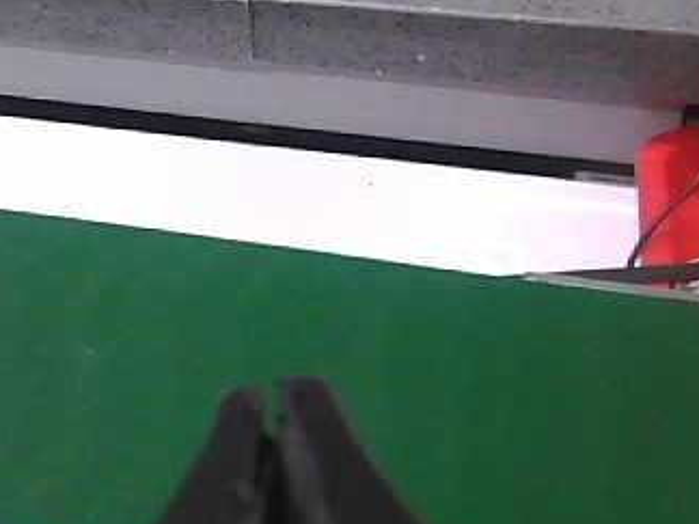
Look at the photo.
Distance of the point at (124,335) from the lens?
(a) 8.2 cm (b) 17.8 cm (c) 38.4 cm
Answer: (c) 38.4 cm
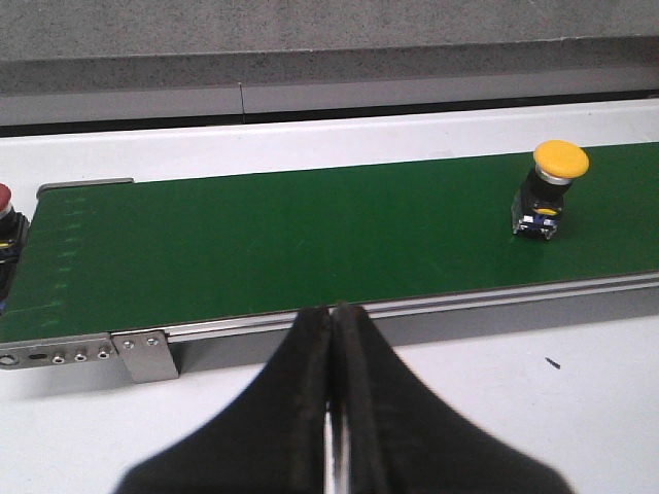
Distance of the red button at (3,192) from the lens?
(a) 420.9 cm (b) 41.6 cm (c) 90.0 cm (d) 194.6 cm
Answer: (b) 41.6 cm
